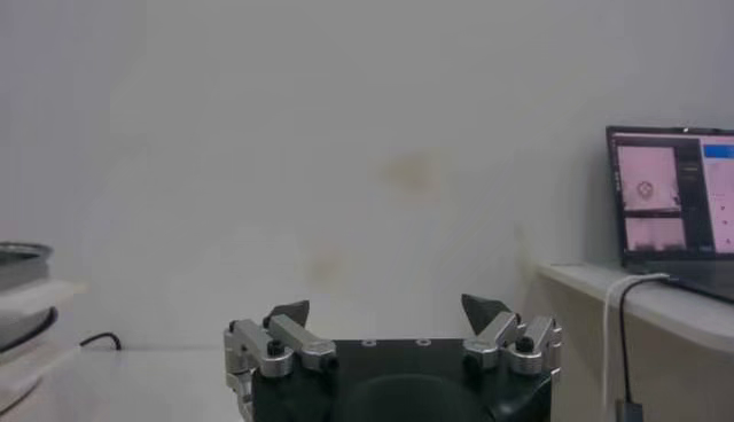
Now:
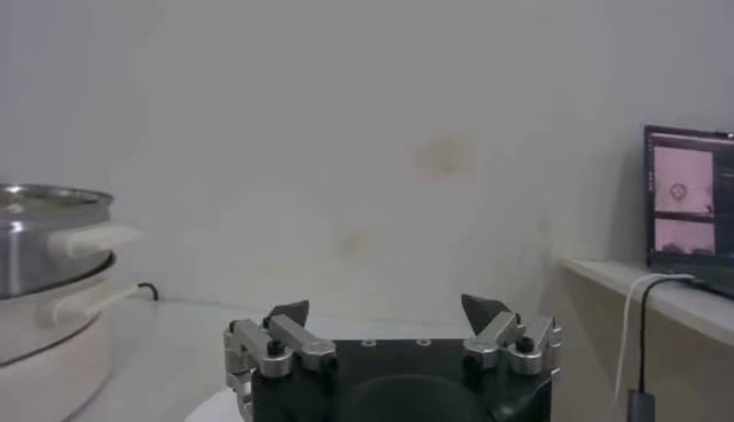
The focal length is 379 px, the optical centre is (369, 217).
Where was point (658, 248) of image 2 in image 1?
[631, 247]
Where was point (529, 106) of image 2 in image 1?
[491, 115]
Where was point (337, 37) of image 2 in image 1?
[292, 60]
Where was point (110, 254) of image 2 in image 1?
[51, 312]
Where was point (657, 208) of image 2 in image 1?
[626, 207]
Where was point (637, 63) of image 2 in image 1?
[591, 66]
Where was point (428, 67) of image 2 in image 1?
[386, 83]
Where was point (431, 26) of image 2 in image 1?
[386, 43]
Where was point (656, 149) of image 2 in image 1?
[620, 149]
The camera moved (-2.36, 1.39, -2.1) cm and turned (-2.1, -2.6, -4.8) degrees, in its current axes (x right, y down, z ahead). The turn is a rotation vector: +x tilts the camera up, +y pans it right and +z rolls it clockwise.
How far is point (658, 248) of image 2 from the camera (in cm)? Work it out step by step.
In image 1: (631, 247)
Lens distortion: small
Without the rotation = (631, 247) rotated by (2.1, 2.6, 4.8) degrees = (653, 257)
Disparity in y = 257 − 248 = 9 px, too small to triangulate
Depth by eye ≈ 63.2 cm
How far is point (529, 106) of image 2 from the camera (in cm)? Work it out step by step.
In image 1: (491, 115)
Lens distortion: small
Without the rotation = (491, 115) rotated by (2.1, 2.6, 4.8) degrees = (521, 110)
Disparity in x = 521 − 529 = -8 px, too small to triangulate
Depth by eye ≈ 68.8 cm
